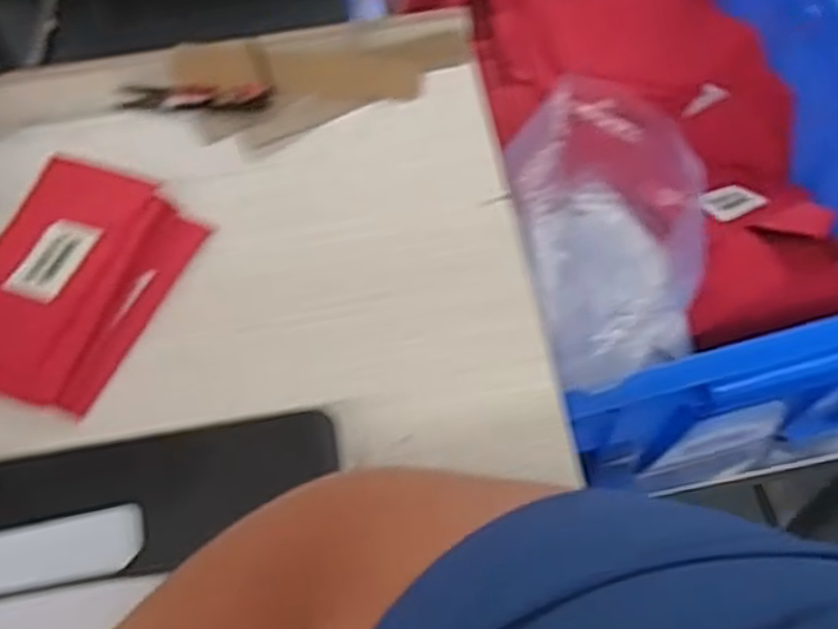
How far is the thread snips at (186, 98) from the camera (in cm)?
57.5
